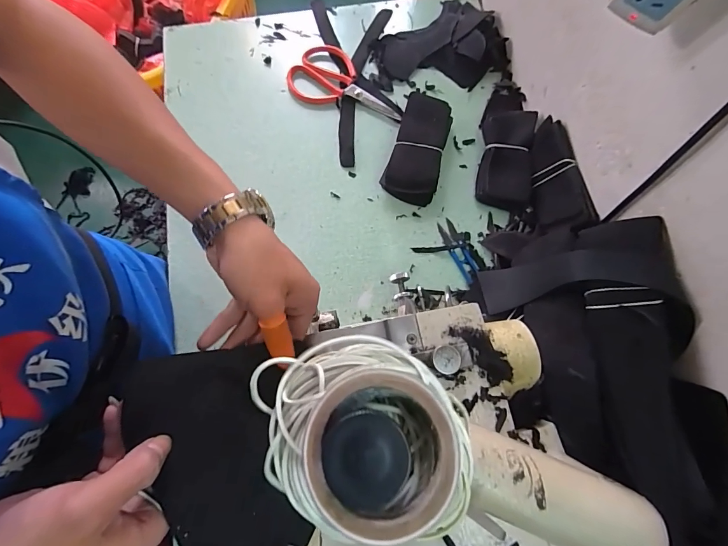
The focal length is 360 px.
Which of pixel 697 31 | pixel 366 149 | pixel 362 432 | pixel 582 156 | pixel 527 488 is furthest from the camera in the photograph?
pixel 366 149

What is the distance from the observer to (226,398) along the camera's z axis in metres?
0.279

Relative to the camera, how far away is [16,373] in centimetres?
23.1

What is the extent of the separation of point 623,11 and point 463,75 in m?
0.293

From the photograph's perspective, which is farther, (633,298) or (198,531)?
(633,298)

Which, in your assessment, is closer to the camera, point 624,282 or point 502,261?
point 624,282

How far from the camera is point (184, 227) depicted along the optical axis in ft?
1.665

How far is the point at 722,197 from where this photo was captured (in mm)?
310

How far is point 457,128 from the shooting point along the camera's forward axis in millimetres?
538

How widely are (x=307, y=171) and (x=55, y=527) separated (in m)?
0.445

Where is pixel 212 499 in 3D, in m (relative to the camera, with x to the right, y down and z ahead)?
(-0.103, 0.155, 0.245)

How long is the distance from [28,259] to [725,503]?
0.553m

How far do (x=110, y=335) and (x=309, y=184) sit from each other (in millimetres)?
314

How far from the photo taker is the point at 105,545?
0.202 m

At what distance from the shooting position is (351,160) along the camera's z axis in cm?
52.6

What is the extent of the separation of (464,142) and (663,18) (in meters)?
0.267

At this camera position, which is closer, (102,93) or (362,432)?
(362,432)

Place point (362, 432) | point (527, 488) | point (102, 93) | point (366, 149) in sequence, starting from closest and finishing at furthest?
point (362, 432) < point (527, 488) < point (102, 93) < point (366, 149)

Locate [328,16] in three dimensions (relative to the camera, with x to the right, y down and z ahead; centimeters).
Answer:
(-6.0, -43.5, 60.9)

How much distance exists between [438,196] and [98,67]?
39.7 centimetres

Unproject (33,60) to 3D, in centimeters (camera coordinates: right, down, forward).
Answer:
(-21.8, -14.0, 23.7)

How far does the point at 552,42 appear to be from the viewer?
0.476 meters

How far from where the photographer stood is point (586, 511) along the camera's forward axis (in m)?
0.184
